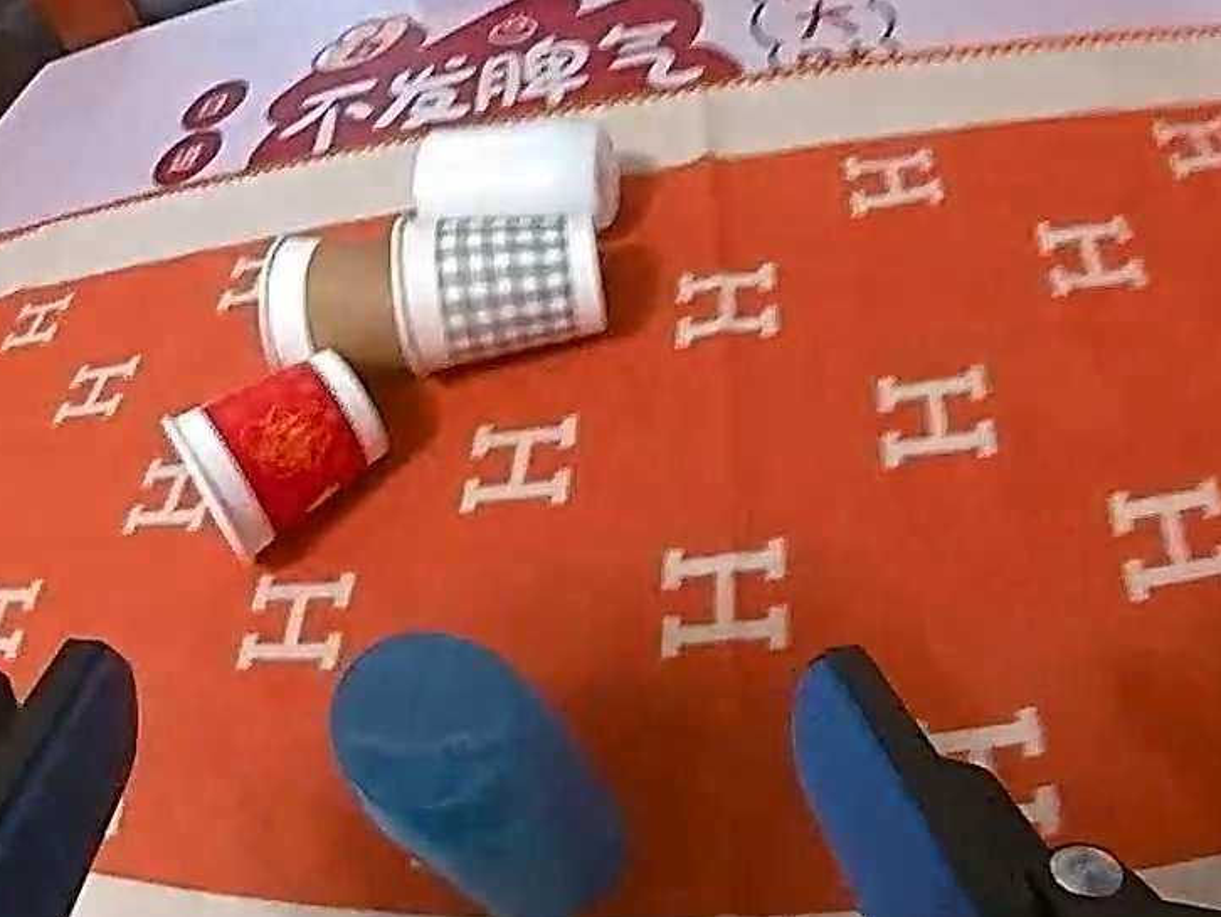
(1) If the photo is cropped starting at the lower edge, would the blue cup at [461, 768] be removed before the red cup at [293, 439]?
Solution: yes
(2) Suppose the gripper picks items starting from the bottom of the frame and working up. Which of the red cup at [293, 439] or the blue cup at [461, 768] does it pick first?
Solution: the blue cup
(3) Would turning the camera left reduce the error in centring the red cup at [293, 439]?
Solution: yes
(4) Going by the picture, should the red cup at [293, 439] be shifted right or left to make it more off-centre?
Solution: left
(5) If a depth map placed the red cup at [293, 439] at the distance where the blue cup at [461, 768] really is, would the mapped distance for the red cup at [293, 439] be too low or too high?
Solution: too low
